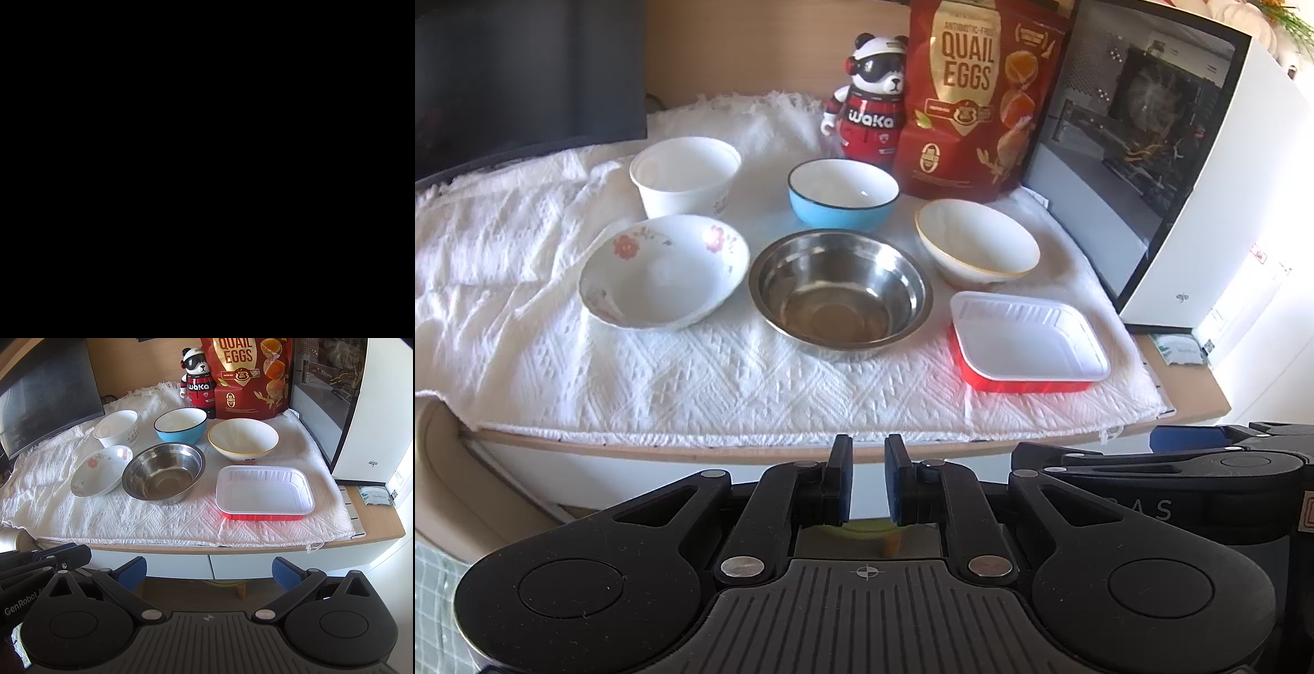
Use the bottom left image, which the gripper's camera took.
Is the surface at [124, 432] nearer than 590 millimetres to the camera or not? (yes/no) yes
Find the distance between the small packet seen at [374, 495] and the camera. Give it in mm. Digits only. 327
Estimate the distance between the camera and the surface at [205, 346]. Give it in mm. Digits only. 378
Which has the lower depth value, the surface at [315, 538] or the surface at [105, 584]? surface at [105, 584]
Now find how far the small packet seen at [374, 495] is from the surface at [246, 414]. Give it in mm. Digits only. 418
